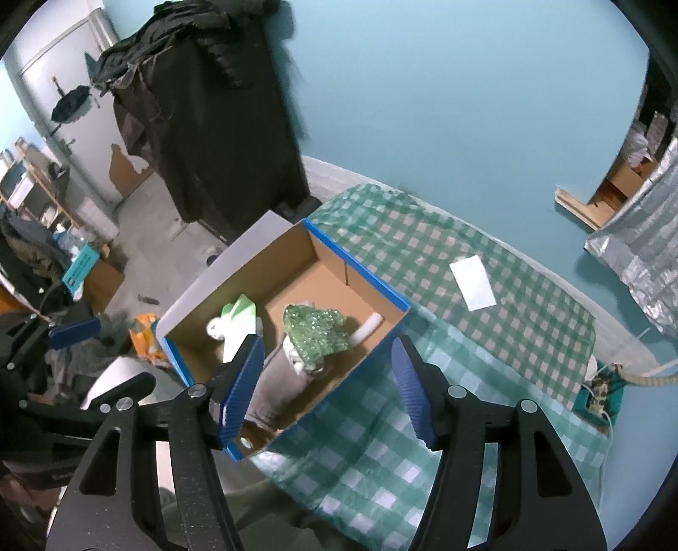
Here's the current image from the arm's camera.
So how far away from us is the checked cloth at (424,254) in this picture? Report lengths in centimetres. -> I'd say 87.5 centimetres.
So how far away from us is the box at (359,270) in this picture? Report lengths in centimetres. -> I'd say 38.1 centimetres.
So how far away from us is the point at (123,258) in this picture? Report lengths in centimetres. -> I'd say 161.3 centimetres.
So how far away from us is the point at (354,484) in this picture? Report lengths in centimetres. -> I'd say 30.6 centimetres.
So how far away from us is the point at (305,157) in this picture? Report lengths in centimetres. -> I'd say 113.2 centimetres.
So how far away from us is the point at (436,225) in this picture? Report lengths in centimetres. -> I'd say 89.3 centimetres.
